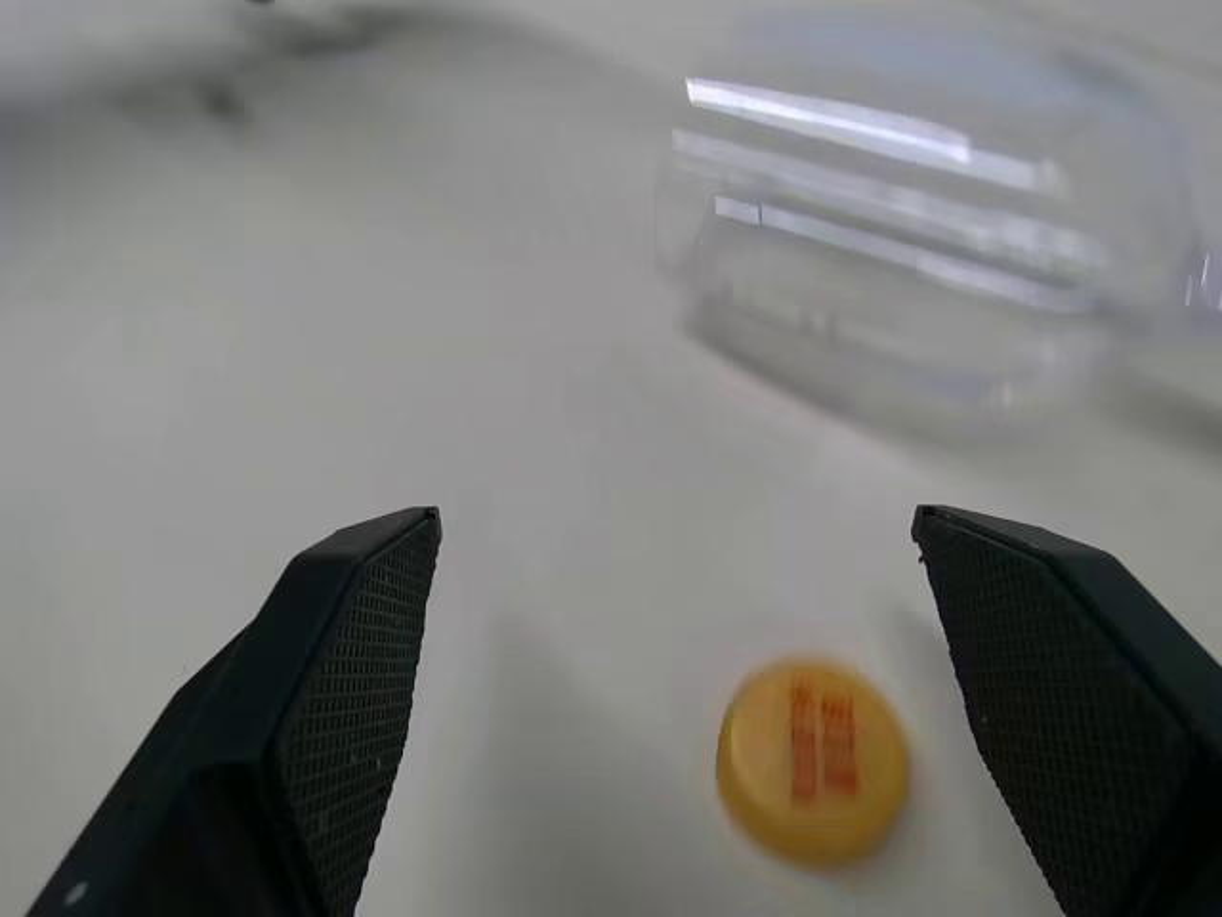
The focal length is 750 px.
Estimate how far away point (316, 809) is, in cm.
6.2
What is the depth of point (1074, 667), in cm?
6.8
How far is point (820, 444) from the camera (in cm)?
18.0
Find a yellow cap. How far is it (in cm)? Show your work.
Location: (812, 753)
Edges: (813, 661), (813, 864)
Apparent span = 864 - 661 = 203 px
Physical span: about 3.2 cm
Distance from the camera = focal length * physical span / apparent span = 750 * 3.2 / 203 = 11.8 cm
